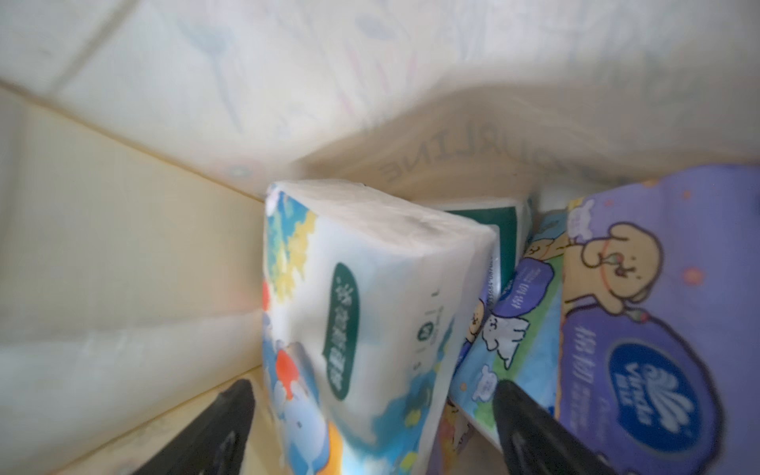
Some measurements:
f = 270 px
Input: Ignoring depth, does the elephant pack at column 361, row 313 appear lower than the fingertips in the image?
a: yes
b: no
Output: b
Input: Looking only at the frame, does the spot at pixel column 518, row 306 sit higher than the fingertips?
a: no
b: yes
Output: b
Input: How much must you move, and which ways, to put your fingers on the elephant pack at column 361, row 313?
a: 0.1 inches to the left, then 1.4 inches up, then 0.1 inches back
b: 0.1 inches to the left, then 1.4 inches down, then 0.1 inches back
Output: a
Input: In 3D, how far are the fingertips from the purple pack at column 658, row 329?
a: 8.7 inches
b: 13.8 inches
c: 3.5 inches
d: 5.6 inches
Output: c
